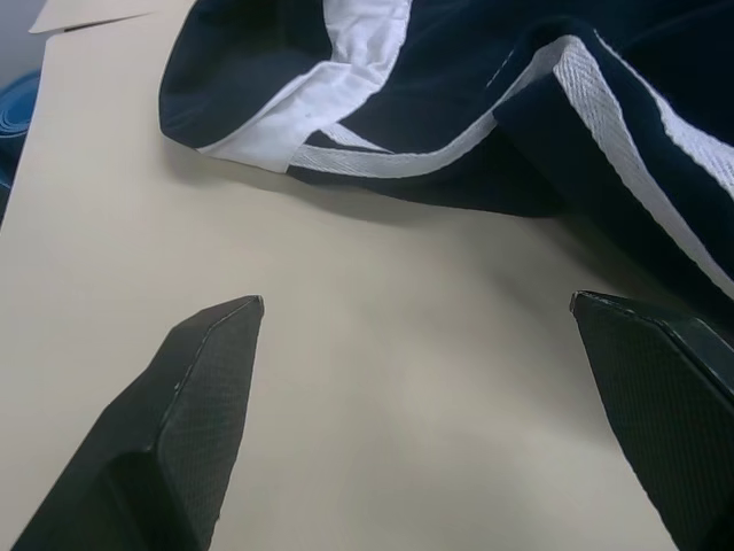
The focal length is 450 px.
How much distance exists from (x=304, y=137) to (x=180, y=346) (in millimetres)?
168

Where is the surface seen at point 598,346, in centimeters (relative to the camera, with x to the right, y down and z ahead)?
(4.7, 1.4, 9.1)

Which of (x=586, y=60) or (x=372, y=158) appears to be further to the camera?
(x=372, y=158)

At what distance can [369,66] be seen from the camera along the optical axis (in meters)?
0.25

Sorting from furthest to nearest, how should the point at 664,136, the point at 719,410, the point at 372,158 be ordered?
1. the point at 372,158
2. the point at 664,136
3. the point at 719,410

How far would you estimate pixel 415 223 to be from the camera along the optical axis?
20.3 cm

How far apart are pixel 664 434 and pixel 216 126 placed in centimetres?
22.6

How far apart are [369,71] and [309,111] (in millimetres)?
43

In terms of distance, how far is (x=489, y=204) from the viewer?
19.2 centimetres

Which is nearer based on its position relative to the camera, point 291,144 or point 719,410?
point 719,410

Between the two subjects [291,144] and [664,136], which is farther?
[291,144]

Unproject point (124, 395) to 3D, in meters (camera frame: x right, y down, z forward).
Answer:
(-0.034, 0.016, 0.062)

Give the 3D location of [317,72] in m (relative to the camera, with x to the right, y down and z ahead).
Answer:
(-0.027, -0.111, 0.243)

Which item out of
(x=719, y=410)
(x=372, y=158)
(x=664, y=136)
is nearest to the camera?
(x=719, y=410)

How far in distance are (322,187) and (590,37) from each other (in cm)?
13.1

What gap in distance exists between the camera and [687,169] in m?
0.12

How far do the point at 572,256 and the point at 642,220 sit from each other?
0.04 m

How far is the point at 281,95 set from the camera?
22.8cm

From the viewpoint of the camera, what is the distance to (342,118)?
0.23 meters

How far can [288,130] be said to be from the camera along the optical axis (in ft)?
0.73

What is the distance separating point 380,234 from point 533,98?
8.7cm

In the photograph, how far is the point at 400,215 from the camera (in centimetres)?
20.7

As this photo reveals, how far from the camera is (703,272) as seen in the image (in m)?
0.14
